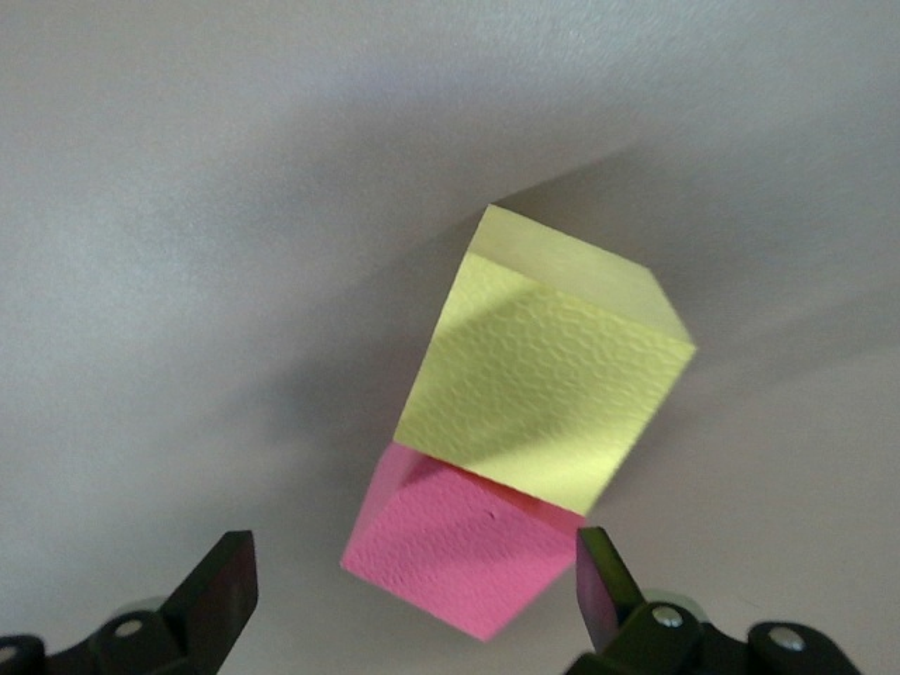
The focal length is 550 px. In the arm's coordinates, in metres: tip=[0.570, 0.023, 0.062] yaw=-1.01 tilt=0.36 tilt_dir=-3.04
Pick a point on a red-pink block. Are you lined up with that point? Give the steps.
Red-pink block: at (457, 547)
Spot straight below the gripper: (423, 517)
Offset right in the picture ≈ 0.011 m
Offset up in the picture ≈ -0.011 m
Picture right, in the arm's axes = (cos(yaw), sin(yaw)) = (cos(-1.01), sin(-1.01)) = (0.532, -0.847)
Picture up, in the arm's axes = (-sin(yaw), cos(yaw)) = (0.847, 0.532)
Move = offset right × picture right + offset up × picture up = 0.011 × (0.532, -0.847) + (-0.011) × (0.847, 0.532) = (-0.003, -0.015) m
New position = tip + move = (0.570, 0.023) + (-0.003, -0.015) = (0.567, 0.008) m
Length of the move = √((-0.003)² + (-0.015)²) = 0.015 m
Lined up (within 0.02 m)? 0.015 < 0.02, so yes
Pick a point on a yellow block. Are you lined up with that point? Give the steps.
Yellow block: at (547, 360)
Spot straight below the gripper: (423, 517)
Offset right in the picture ≈ 0.036 m
Offset up in the picture ≈ 0.059 m
Picture right, in the arm's axes = (cos(yaw), sin(yaw)) = (cos(-1.01), sin(-1.01)) = (0.532, -0.847)
Picture up, in the arm's axes = (-sin(yaw), cos(yaw)) = (0.847, 0.532)
Move = offset right × picture right + offset up × picture up = 0.036 × (0.532, -0.847) + 0.059 × (0.847, 0.532) = (0.069, 0.001) m
New position = tip + move = (0.570, 0.023) + (0.069, 0.001) = (0.639, 0.024) m
Length of the move = √(0.069² + 0.001²) = 0.069 m
Lined up (within 0.02 m)? 0.069 ≥ 0.02, so no
